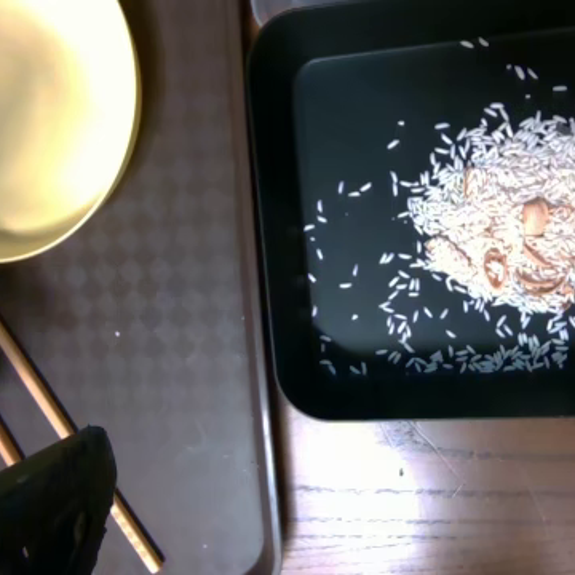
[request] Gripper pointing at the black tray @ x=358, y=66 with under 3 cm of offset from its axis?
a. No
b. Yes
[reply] a
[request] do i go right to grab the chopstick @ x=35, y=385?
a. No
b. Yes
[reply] a
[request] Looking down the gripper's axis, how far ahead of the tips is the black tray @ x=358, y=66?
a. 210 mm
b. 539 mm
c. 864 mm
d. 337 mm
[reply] a
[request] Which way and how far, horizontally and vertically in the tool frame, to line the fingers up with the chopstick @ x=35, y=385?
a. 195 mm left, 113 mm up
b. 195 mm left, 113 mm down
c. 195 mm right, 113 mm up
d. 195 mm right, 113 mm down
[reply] b
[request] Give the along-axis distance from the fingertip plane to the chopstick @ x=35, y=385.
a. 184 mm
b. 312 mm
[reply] a
